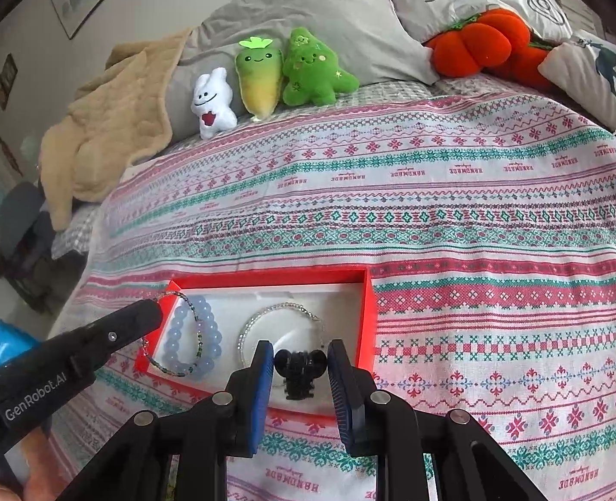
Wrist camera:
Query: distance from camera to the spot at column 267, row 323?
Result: 0.180m
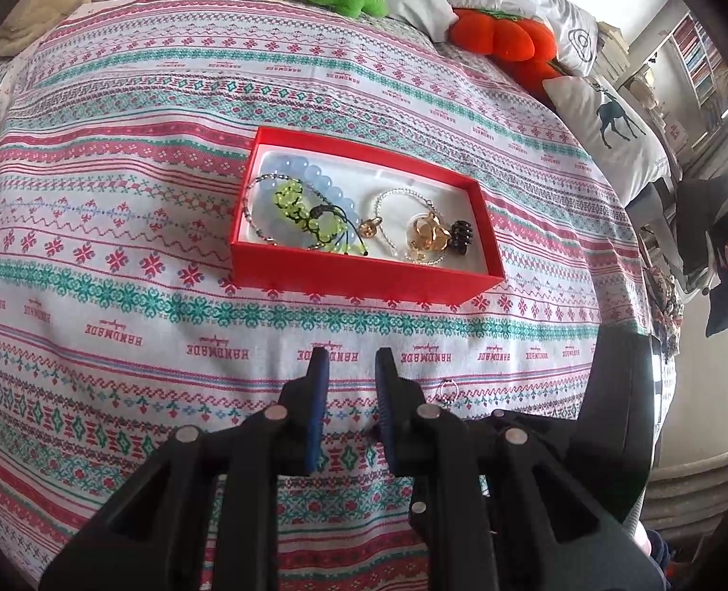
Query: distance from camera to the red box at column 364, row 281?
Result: 0.179m
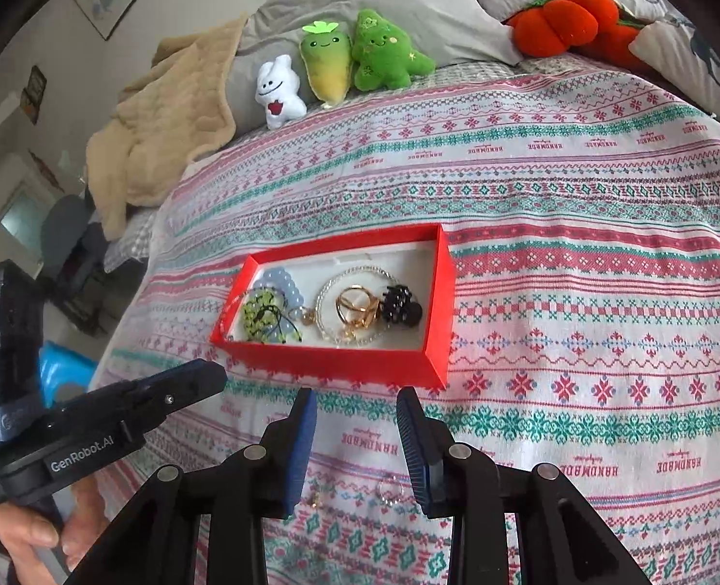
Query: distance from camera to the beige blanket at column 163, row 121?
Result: 0.714m
